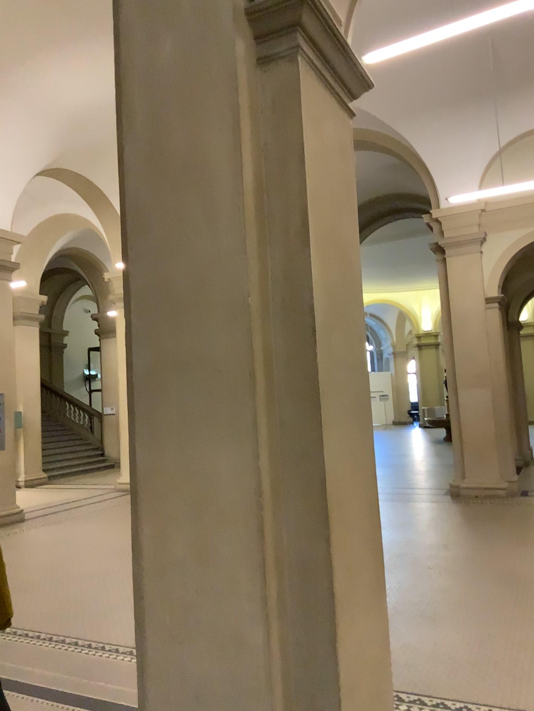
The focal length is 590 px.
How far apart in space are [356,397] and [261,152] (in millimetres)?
1089

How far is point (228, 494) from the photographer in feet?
6.90

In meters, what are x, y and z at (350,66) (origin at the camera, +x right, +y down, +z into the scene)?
(0.36, -1.21, 2.53)

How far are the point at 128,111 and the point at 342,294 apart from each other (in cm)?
116

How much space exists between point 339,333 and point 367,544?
894mm

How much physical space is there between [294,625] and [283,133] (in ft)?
6.05

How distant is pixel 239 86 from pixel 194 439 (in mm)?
1321

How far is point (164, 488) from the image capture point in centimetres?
223

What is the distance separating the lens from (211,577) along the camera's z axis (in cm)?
212

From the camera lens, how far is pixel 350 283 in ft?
8.49

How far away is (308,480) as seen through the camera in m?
2.18

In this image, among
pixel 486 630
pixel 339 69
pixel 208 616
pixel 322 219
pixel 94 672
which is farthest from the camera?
pixel 486 630

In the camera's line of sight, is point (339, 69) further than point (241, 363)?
Yes

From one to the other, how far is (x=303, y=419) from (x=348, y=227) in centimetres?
89

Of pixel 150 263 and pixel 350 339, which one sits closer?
pixel 150 263

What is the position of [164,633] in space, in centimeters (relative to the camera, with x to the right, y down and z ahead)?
(-38, 106, 219)

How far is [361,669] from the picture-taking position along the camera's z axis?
2.35 metres

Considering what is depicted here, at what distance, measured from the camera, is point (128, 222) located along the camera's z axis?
2.36 meters

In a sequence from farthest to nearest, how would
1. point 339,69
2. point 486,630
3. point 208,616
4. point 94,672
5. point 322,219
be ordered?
point 486,630 → point 94,672 → point 339,69 → point 322,219 → point 208,616

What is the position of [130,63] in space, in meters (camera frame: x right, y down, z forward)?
(-0.55, -1.16, 2.42)

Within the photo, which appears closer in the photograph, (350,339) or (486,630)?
(350,339)

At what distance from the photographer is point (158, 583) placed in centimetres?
222

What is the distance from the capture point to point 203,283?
2201 mm
